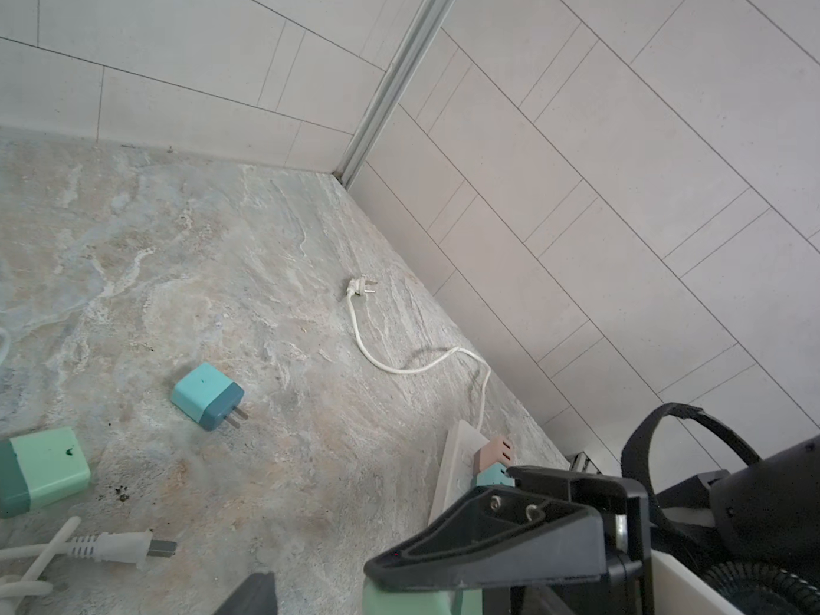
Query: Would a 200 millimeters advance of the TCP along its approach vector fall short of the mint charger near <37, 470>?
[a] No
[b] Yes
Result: [a]
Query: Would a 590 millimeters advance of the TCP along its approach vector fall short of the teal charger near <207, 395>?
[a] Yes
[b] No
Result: [b]
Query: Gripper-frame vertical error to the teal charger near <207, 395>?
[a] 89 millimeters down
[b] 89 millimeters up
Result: [a]
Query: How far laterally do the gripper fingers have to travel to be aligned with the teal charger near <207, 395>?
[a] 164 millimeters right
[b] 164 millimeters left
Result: [b]
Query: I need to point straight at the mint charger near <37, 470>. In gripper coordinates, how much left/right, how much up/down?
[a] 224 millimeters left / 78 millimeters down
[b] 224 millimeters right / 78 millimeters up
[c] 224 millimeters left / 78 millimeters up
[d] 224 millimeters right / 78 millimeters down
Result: [a]
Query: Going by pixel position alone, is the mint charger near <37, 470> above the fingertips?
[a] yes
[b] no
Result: [a]
